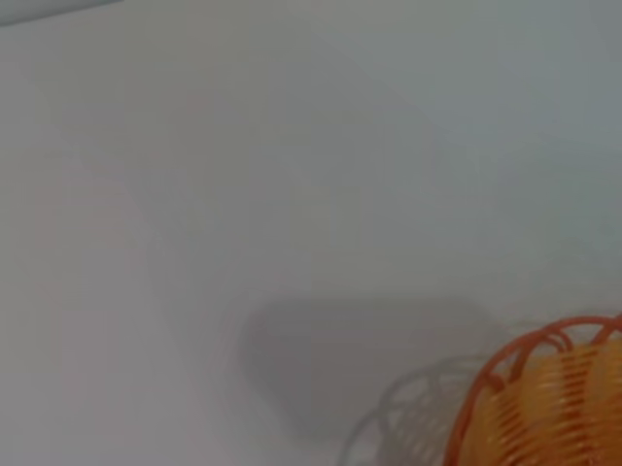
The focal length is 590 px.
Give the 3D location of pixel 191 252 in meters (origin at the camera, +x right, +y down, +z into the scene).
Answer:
(-0.048, 0.007, 0.255)

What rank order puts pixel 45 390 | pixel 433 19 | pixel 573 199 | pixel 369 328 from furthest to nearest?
pixel 433 19, pixel 573 199, pixel 369 328, pixel 45 390

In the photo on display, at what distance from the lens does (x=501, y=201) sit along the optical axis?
0.294 metres

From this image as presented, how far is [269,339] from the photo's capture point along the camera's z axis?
0.236 metres

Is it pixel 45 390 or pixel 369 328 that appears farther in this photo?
pixel 369 328

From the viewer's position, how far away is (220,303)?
9.56 inches

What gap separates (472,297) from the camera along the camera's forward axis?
26.0cm

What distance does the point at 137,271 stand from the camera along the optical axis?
9.73 inches

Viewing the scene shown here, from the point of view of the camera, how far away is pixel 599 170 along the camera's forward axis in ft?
1.035

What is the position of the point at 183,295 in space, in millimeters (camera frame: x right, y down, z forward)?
(-50, 25, 243)

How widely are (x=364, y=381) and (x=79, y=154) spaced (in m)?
0.166

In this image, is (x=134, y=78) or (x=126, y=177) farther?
(x=134, y=78)

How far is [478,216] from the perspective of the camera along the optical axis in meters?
0.287

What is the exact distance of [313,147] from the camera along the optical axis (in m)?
0.299

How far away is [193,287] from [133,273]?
26 millimetres

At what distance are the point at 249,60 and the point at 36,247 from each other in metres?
0.154

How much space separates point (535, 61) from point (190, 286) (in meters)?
0.254

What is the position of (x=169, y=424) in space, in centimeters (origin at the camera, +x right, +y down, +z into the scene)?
(-4.8, 6.8, 21.3)

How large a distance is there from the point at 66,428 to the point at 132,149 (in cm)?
13.3

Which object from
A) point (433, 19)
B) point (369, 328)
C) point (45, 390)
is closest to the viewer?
point (45, 390)

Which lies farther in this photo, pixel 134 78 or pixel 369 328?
pixel 134 78

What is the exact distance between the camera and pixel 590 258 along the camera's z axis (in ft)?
0.921

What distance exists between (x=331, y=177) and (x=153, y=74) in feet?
0.366
